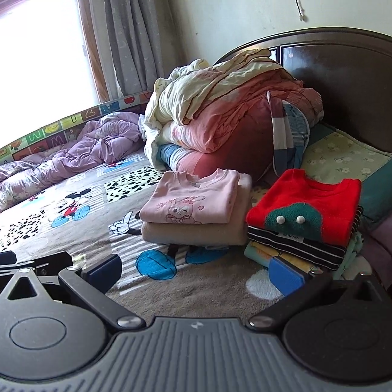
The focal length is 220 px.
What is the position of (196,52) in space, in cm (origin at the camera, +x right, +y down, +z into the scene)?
(0.2, -117.2, 155.3)

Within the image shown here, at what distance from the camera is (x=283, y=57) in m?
0.836

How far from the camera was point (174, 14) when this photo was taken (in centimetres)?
151.9

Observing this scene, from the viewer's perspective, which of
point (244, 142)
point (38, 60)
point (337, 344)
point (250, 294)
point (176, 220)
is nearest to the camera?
point (337, 344)

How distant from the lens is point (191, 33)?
1.473m

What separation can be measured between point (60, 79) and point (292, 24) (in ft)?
5.771

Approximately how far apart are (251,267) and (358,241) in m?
0.225

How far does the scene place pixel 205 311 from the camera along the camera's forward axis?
1.102 feet

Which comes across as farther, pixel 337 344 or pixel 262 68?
pixel 262 68

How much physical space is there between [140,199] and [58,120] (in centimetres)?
132.8

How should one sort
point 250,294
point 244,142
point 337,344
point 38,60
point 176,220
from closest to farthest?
point 337,344 → point 250,294 → point 176,220 → point 244,142 → point 38,60

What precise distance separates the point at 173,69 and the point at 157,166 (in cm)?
120.8

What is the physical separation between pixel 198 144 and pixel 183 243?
0.328 meters

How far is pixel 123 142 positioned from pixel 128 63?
0.748 m

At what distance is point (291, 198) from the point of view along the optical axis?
0.362 meters

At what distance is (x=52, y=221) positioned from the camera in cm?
80.0

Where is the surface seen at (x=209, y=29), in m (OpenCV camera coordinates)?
(0.098, -1.192, 1.276)

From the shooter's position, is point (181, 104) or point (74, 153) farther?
point (74, 153)

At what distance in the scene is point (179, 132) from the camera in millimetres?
807

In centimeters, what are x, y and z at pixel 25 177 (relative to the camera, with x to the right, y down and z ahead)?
(-121.6, -14.6, 126.5)

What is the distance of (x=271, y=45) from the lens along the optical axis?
34.21 inches

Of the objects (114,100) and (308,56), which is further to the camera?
(114,100)

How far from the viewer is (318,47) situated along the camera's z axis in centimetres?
63.9
